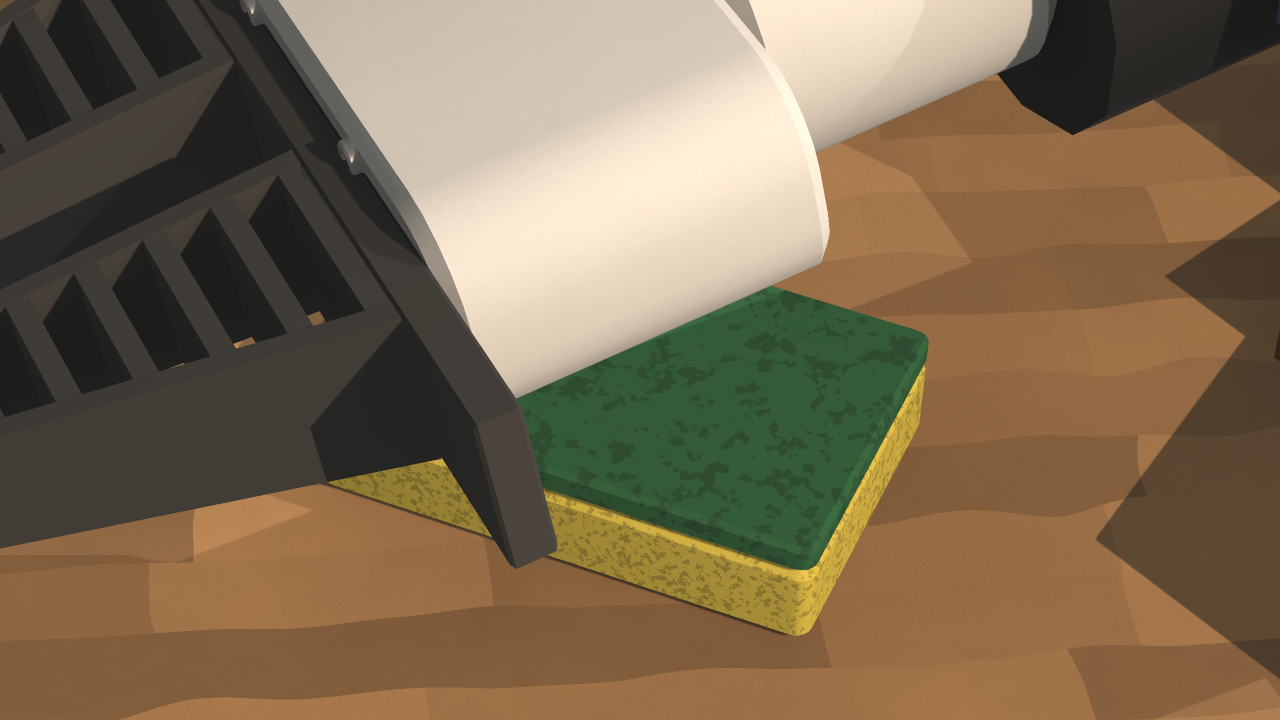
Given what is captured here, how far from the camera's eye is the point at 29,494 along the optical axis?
0.475m

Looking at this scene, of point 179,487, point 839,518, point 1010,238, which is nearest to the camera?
point 179,487

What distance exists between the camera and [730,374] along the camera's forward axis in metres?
0.772

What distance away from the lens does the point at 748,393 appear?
2.522 ft

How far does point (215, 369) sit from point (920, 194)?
0.397m

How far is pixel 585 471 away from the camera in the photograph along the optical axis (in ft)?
2.468

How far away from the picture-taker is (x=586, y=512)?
0.756m

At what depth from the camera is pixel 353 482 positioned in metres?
0.776

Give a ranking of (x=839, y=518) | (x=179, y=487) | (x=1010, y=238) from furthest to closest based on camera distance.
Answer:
(x=1010, y=238), (x=839, y=518), (x=179, y=487)

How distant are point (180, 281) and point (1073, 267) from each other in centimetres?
38.1

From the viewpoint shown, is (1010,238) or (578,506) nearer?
(578,506)

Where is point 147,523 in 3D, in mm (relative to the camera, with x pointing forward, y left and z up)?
(772, 92, -31)

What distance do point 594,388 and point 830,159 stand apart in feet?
0.362

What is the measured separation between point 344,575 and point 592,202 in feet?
0.981

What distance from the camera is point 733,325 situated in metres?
0.782

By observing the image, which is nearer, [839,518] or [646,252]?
[646,252]

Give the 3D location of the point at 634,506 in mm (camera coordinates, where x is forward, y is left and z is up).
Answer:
(749, 1, -27)

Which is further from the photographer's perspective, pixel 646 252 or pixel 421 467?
pixel 421 467

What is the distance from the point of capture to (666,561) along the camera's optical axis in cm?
75.6

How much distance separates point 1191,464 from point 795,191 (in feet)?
1.067

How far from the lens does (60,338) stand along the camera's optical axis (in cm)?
49.1

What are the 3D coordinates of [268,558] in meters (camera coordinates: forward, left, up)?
(0.767, 0.069, -0.037)

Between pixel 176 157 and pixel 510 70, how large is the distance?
0.161 feet
